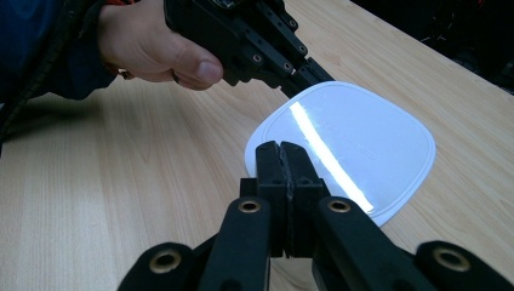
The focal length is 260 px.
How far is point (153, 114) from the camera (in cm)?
30.6
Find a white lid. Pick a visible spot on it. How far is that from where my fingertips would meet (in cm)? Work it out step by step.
Where the fingertips would meet: pixel (277, 160), depth: about 11.2 cm
White lid: pixel (369, 144), depth: about 11.1 cm
Forward = object depth - fingertip depth = 11.1 - 11.2 = -0.1 cm
Right of the fingertips: about 3.9 cm
Down from the fingertips: about -0.7 cm
Distance = sqrt(forward^2 + right^2 + down^2) = sqrt((-0.1)^2 + 3.9^2 + (-0.7)^2) = 4.0 cm
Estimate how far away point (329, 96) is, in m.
0.14
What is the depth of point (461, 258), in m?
0.05
